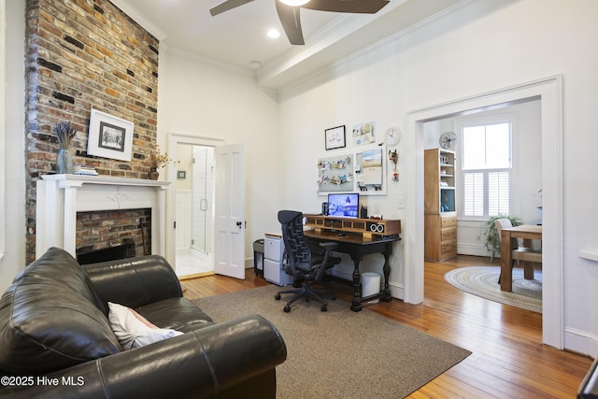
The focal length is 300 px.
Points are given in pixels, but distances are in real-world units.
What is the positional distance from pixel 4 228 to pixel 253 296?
2452 millimetres

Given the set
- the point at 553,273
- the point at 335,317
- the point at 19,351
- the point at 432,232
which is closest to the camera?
the point at 19,351

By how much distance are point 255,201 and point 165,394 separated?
450 cm

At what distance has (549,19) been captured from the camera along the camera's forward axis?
2471 millimetres

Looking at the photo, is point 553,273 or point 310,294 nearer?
point 553,273

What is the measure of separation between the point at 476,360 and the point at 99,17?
15.3 feet

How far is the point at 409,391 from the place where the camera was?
6.13 feet

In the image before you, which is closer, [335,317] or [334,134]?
[335,317]

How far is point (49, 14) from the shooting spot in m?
2.58

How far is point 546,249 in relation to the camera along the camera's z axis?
8.01ft

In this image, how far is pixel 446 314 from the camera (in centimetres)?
315

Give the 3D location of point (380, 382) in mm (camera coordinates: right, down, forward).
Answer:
(541, 1211, 1965)

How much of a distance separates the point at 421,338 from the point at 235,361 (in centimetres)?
213

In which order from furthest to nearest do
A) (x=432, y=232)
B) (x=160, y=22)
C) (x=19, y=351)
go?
(x=432, y=232)
(x=160, y=22)
(x=19, y=351)

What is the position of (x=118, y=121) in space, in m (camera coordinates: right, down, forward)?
(-1.98, -0.85, 3.26)

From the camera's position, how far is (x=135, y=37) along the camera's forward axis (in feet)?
11.7

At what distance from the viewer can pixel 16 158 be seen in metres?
2.53

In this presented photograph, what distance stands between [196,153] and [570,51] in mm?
5948

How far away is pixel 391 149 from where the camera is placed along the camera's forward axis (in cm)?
368

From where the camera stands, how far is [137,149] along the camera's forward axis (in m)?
3.61

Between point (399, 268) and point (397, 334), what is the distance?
110cm

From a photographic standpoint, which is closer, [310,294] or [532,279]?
[310,294]

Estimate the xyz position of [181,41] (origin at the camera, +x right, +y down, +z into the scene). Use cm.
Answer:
(-168, -226, 425)
